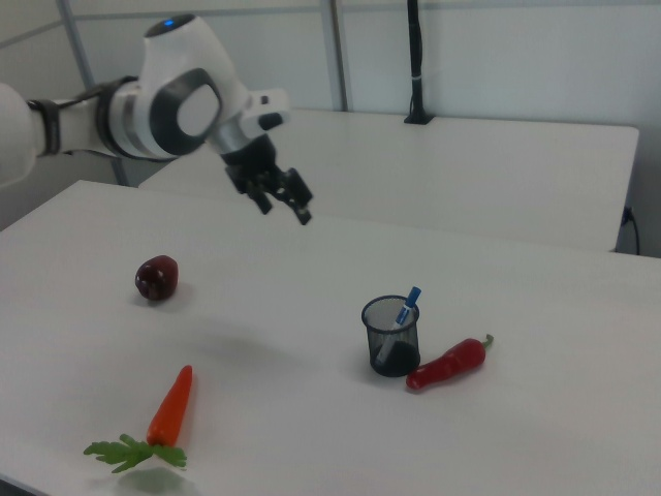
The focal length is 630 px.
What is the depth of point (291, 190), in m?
0.90
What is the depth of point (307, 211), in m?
0.95
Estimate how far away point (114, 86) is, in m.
0.79
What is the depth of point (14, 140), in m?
0.58
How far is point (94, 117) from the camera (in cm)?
78.0
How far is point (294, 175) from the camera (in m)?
0.90
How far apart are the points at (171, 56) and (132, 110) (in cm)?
8.0
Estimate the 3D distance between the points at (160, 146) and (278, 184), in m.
0.22
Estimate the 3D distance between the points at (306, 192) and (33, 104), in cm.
37.5
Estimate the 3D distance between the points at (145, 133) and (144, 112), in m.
0.03
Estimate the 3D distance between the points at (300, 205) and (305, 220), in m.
0.05
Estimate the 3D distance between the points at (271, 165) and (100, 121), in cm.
24.0
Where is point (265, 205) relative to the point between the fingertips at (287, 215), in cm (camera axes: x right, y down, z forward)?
-3.7, -1.8, 2.0
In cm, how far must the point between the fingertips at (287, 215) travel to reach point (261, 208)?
4.7
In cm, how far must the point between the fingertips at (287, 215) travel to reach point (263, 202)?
4.8
